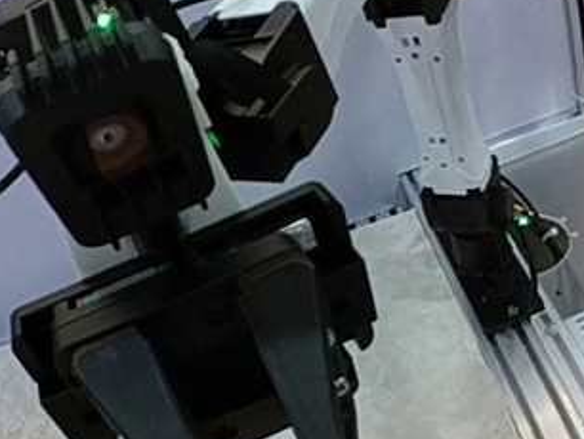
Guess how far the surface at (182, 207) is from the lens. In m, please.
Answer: approximately 0.146m
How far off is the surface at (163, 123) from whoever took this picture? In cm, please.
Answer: approximately 12.5cm
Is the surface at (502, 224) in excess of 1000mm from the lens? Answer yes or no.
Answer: no
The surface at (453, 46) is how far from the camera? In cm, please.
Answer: approximately 50.7cm
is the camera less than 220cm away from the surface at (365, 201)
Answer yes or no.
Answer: yes
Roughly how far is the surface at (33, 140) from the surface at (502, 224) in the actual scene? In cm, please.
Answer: approximately 57.8cm
